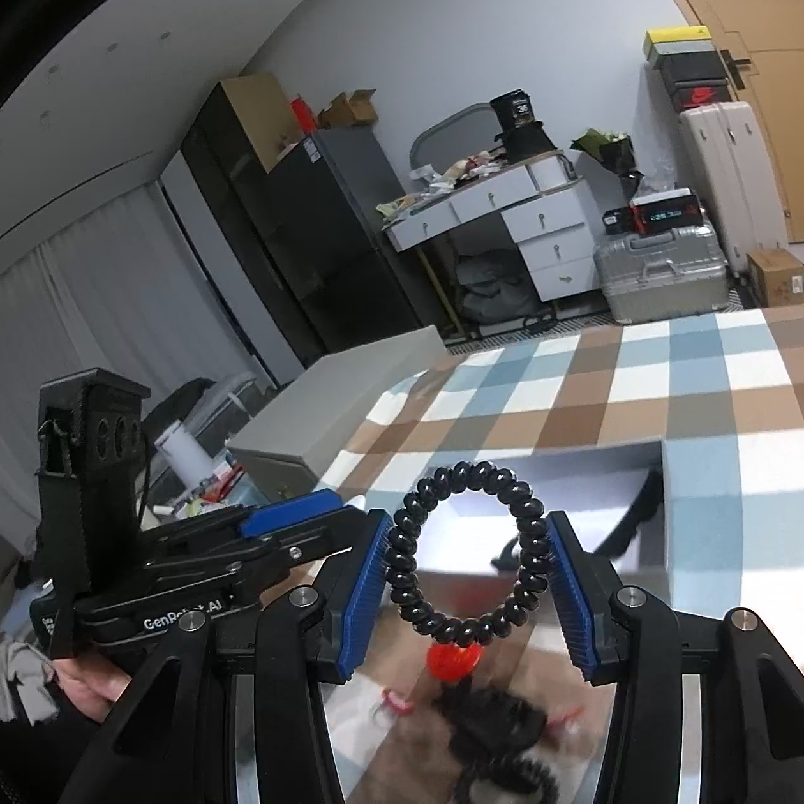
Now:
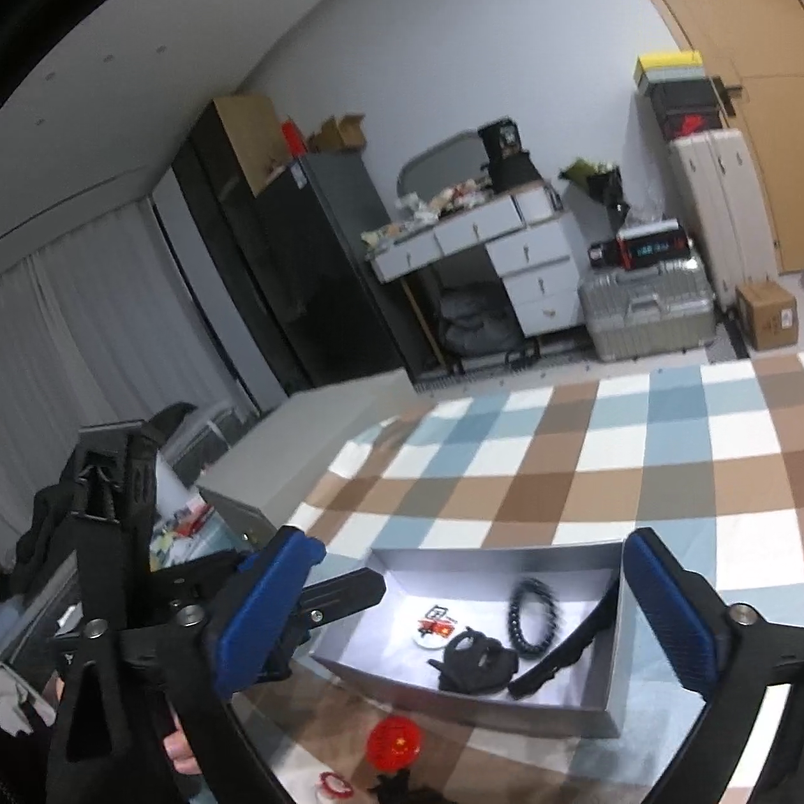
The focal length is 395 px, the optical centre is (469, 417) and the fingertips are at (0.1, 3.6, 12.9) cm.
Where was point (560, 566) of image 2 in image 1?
[603, 471]
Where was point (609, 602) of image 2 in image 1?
[649, 499]
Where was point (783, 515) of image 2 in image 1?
[796, 434]
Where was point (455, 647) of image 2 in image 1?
[510, 552]
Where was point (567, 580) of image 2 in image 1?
[610, 482]
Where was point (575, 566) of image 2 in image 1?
[618, 469]
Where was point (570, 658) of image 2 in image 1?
[617, 549]
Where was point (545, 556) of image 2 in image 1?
[590, 463]
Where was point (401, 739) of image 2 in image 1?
[461, 648]
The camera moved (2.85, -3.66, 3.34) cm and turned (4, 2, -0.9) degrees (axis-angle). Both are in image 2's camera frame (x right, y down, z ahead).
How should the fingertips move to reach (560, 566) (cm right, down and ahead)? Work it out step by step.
Match in image 1: (603, 471)
Lens distortion: too large to triangulate
Depth by eye ≈ 22.1 cm
Right of the camera ≈ 5.5 cm
Down from the camera ≈ 9.0 cm
Offset = (right, down, depth) - fingertips = (5.5, 9.0, 22.1) - (0.1, 3.6, 12.9) = (5.4, 5.4, 9.2) cm
Is that point where the fingertips would close? no
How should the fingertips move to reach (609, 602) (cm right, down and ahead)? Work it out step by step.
Match in image 1: (649, 499)
Lens distortion: too large to triangulate
Depth by eye ≈ 20.8 cm
Right of the camera ≈ 8.5 cm
Down from the camera ≈ 11.1 cm
Offset = (right, down, depth) - fingertips = (8.5, 11.1, 20.8) - (0.1, 3.6, 12.9) = (8.4, 7.5, 7.9) cm
Is that point where the fingertips would close? no
